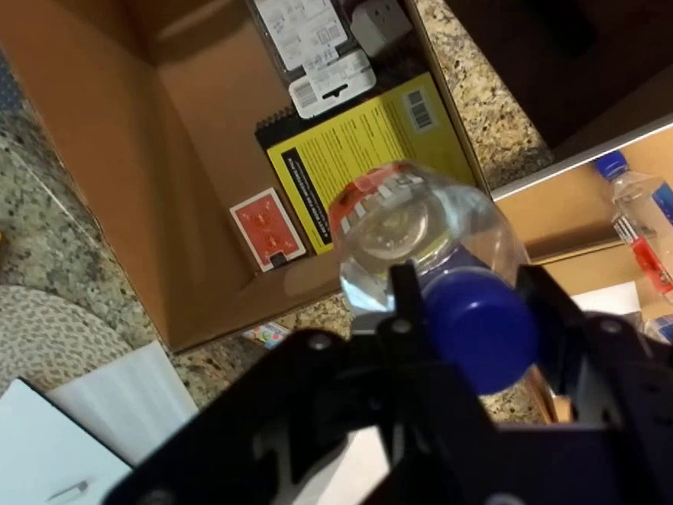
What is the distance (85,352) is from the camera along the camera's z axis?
69.2 cm

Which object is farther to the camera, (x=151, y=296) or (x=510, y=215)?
(x=510, y=215)

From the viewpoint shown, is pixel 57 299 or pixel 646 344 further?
pixel 57 299

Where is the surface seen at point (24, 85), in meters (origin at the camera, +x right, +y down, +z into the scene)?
(-0.252, -0.136, 0.471)

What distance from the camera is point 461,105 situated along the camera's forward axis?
0.655m

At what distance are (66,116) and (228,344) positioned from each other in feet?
1.174

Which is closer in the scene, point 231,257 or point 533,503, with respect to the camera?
point 533,503

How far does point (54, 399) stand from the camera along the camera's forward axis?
0.711 m

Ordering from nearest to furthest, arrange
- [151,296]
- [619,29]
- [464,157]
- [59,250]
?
1. [151,296]
2. [464,157]
3. [59,250]
4. [619,29]

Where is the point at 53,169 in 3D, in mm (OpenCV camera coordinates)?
(-328, -97, 676)

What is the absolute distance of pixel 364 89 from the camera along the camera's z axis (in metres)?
0.644

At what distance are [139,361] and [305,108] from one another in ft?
1.169

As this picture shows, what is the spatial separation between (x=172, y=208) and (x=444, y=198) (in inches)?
18.07

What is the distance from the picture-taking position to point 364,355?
0.405 ft

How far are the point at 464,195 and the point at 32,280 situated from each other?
0.625 m

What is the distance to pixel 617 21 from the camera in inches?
51.30

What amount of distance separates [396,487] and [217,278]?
577 mm

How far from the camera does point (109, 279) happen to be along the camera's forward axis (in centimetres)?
66.7

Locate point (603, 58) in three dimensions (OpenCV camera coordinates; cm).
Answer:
(65.1, -47.3, 132.6)

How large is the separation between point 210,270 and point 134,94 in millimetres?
212

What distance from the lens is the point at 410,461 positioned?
8.8cm

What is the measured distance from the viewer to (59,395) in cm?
70.8

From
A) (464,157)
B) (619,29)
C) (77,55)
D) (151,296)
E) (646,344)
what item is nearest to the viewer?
(646,344)
